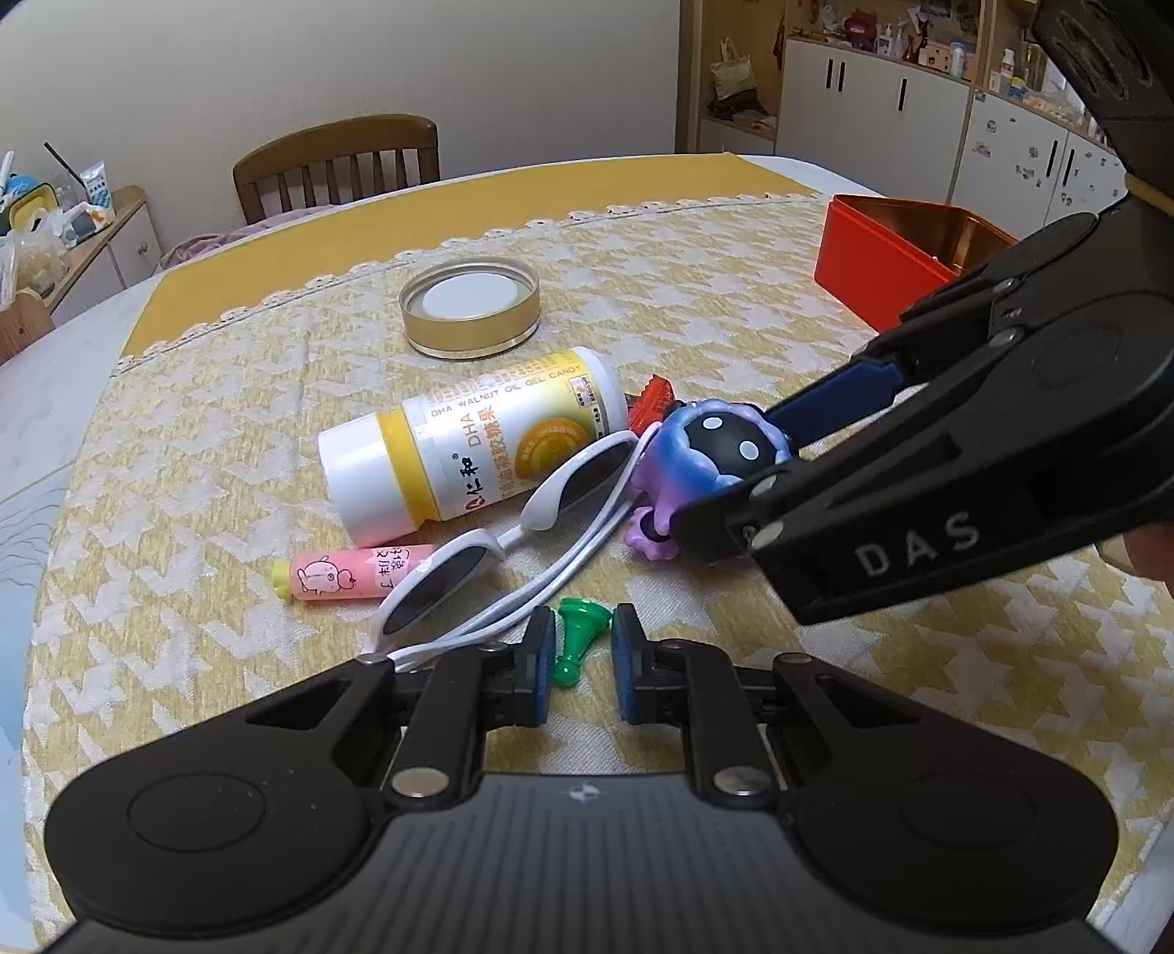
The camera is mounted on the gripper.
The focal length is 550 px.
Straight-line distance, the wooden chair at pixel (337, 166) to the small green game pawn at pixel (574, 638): 44 in.
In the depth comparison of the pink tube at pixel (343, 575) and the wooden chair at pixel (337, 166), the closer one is the pink tube.
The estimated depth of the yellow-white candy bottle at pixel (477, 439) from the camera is 7 in.
